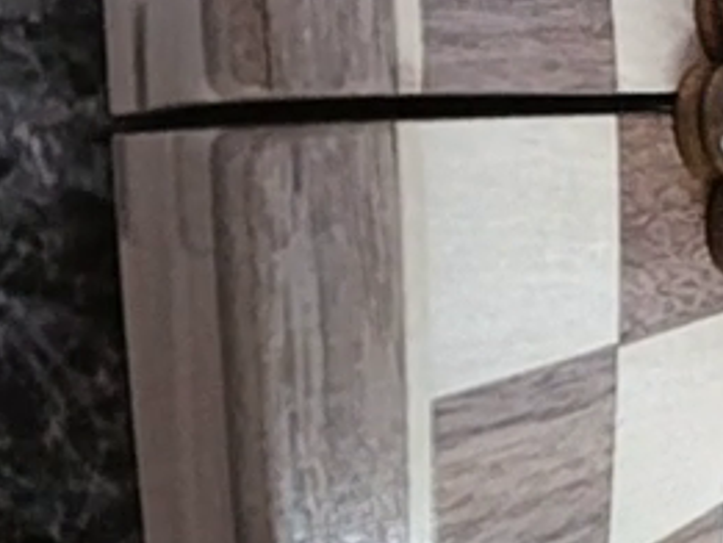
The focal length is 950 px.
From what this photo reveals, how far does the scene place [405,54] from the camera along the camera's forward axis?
0.305ft

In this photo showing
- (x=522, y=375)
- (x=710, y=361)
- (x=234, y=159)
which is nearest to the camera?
(x=234, y=159)

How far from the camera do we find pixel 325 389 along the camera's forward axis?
88mm

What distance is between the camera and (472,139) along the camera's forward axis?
100 mm

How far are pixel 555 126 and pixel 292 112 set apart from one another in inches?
1.39

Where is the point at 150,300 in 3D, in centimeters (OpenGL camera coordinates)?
(-2.1, -0.3, -9.3)

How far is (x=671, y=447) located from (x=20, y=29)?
0.328 feet

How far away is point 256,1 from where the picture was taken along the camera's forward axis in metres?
0.082

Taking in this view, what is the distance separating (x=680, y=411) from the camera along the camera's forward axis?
12.9 centimetres

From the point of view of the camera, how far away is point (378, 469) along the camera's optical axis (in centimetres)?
9.2

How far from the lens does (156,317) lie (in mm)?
93

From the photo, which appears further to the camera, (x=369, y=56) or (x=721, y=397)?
(x=721, y=397)

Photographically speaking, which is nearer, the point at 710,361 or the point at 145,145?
the point at 145,145

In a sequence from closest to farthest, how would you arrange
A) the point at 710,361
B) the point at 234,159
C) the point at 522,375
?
the point at 234,159, the point at 522,375, the point at 710,361

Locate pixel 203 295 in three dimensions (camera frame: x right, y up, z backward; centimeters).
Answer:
(-1.4, -0.2, -8.5)

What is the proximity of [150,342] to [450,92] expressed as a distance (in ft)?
0.131

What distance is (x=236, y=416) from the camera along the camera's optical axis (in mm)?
84

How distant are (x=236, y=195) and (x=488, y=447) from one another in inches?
1.64

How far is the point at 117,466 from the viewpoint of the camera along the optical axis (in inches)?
4.04

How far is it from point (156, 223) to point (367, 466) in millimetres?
31

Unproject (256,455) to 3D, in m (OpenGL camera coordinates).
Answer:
(-0.009, -0.016, -0.084)
